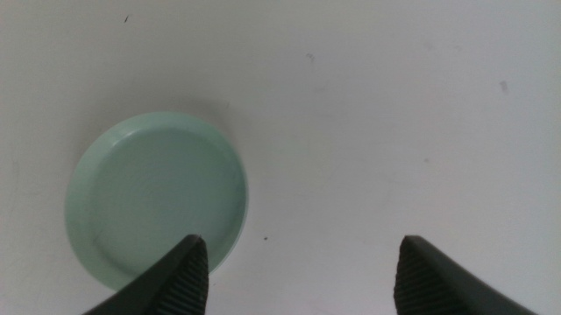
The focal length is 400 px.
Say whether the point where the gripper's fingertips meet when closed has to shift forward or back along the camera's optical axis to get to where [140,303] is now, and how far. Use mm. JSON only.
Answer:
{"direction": "back", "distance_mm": 41}

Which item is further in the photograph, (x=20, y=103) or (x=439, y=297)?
(x=20, y=103)

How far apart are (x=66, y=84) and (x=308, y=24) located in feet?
0.971

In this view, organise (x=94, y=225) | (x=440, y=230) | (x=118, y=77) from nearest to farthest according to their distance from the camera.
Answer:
1. (x=440, y=230)
2. (x=94, y=225)
3. (x=118, y=77)

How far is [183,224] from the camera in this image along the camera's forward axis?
42.6 centimetres

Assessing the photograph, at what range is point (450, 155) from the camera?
0.424 metres

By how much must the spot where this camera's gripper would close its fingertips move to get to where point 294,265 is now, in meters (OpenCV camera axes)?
(0.008, 0.082, 0.293)

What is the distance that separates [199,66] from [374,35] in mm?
206

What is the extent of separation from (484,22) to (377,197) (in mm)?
236

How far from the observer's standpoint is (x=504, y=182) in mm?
413

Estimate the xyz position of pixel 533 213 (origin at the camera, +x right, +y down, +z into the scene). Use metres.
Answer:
(0.256, 0.058, 0.404)

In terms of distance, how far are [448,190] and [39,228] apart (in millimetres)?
445

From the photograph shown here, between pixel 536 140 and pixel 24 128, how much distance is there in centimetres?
57.2

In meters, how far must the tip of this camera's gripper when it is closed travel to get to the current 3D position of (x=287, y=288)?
0.308

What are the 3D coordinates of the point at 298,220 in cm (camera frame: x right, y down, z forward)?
(1.9, 6.8, 42.1)

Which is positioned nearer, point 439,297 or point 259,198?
point 439,297

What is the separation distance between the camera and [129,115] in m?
0.459

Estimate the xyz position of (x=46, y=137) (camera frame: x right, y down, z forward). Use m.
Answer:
(-0.270, -0.022, 0.461)

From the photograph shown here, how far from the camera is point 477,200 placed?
1.347 feet

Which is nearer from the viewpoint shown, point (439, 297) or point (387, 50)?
point (439, 297)

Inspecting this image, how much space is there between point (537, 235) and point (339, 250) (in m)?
0.198

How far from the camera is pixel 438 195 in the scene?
0.415 m

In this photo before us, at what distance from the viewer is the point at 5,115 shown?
1.548 ft

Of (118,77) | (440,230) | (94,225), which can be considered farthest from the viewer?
(118,77)

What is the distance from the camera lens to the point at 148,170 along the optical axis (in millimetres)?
441

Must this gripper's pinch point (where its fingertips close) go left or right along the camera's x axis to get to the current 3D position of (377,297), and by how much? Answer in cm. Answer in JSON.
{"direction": "right", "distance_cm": 9.0}

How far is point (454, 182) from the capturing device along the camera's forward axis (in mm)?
417
